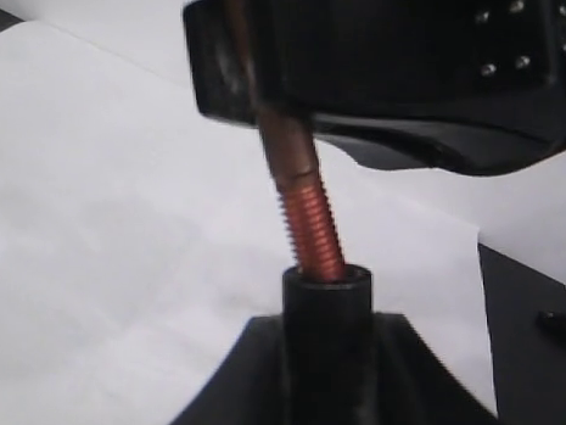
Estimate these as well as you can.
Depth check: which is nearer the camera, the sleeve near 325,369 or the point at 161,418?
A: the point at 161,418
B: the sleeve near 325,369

B

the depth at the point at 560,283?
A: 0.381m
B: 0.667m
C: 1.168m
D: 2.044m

B

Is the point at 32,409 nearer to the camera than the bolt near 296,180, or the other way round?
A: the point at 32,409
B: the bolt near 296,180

B

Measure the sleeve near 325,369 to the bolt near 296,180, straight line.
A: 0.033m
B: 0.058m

A

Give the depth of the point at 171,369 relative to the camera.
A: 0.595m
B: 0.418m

B

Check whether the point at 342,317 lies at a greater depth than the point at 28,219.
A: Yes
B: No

B

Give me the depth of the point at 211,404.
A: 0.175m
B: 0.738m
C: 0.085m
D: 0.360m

C

